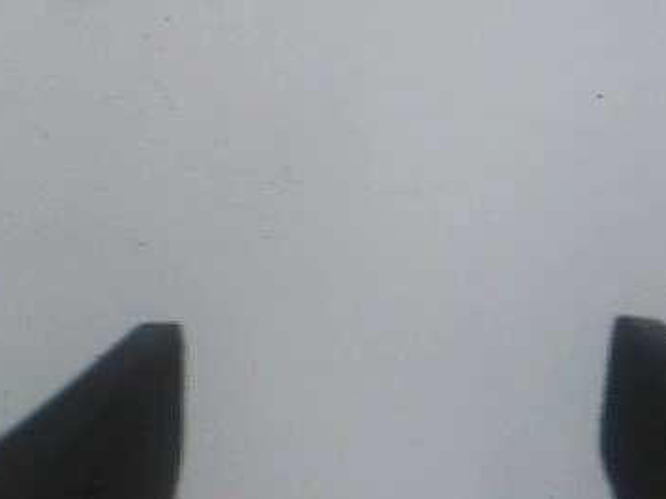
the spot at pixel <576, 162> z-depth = 17.6 inches.
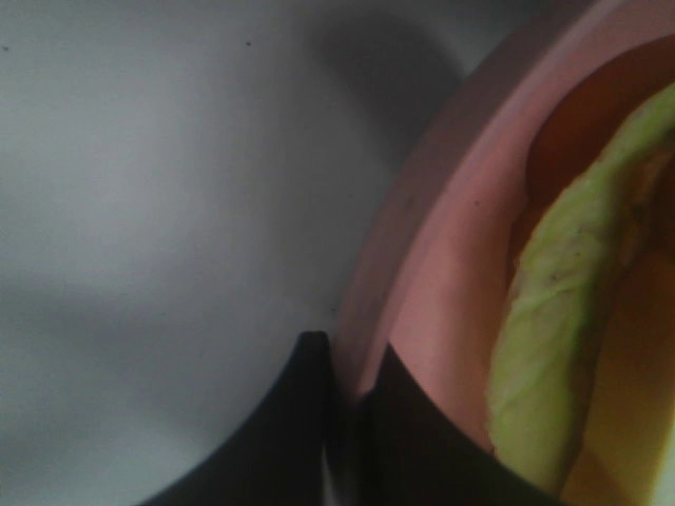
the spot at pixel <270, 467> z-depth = 2.7 inches.
